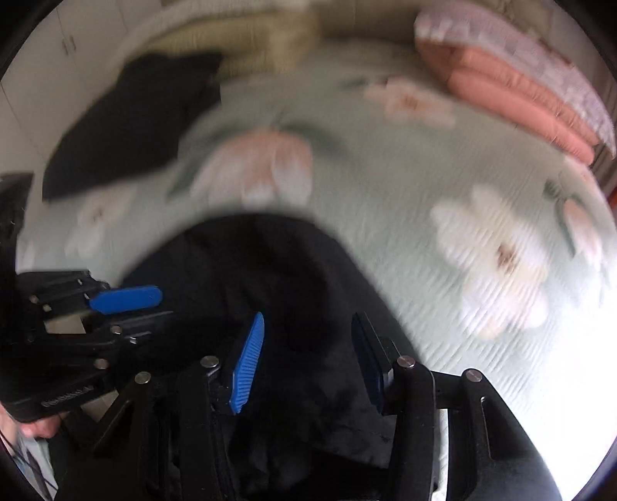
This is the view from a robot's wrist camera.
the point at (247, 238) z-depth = 19.9 cm
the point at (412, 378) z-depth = 7.0 cm
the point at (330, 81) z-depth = 35.9 cm
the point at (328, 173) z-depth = 23.5 cm
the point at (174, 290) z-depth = 17.7 cm
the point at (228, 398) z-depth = 6.6 cm
